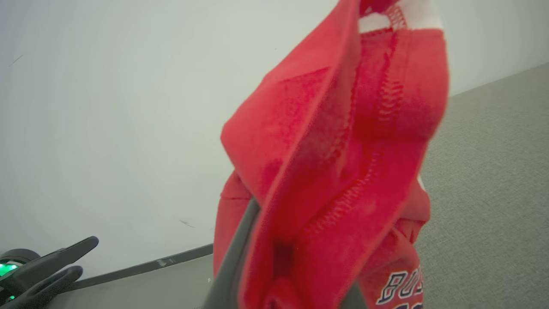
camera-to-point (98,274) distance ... 877 mm
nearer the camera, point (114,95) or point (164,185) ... Point (114,95)
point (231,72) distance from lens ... 503 mm
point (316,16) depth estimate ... 447 mm
